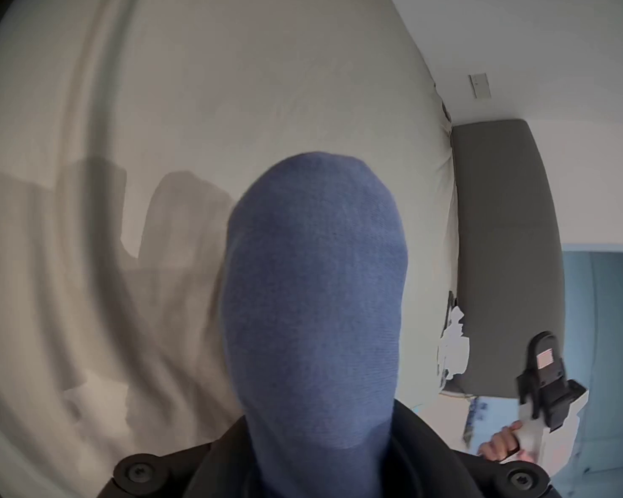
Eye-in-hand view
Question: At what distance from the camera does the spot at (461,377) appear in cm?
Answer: 74.2 cm

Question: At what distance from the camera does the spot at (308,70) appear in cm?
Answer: 24.8 cm

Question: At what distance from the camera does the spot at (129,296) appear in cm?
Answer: 12.0 cm

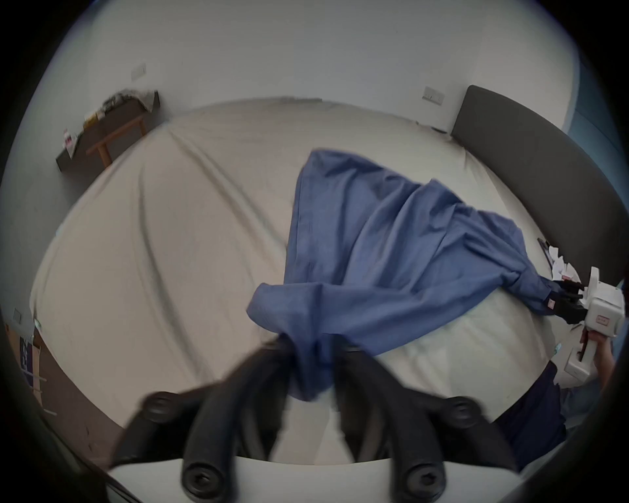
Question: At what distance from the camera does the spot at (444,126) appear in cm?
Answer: 98.4 cm

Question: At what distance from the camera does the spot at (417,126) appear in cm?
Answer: 77.8 cm

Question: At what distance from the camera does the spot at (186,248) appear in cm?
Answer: 22.1 cm

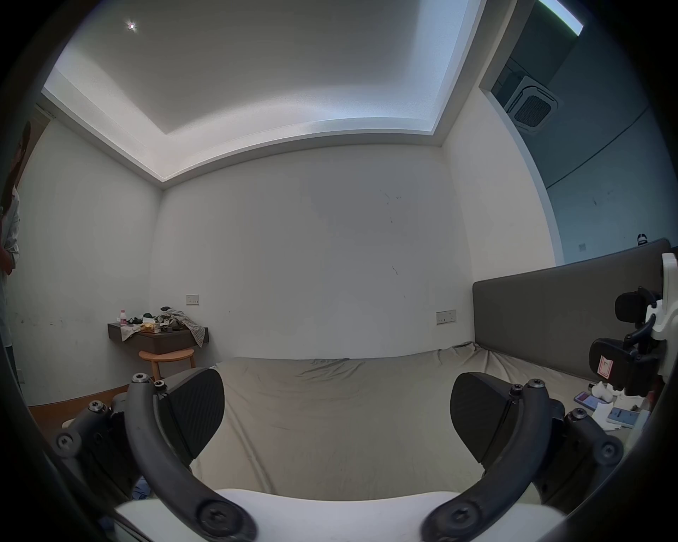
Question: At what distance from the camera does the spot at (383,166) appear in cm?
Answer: 161.6 cm

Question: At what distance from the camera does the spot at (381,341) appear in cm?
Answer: 142.6 cm

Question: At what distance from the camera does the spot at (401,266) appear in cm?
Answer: 149.2 cm

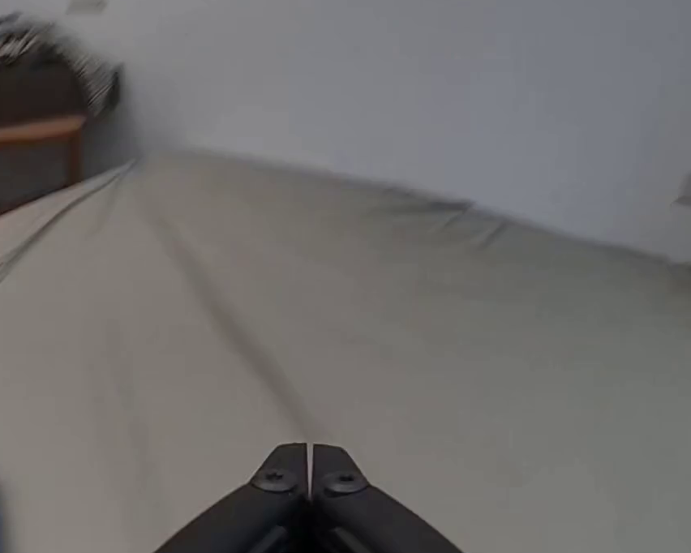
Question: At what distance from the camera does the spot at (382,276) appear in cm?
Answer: 87.0 cm

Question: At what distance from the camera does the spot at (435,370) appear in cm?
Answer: 62.3 cm

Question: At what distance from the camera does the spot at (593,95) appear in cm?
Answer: 118.4 cm

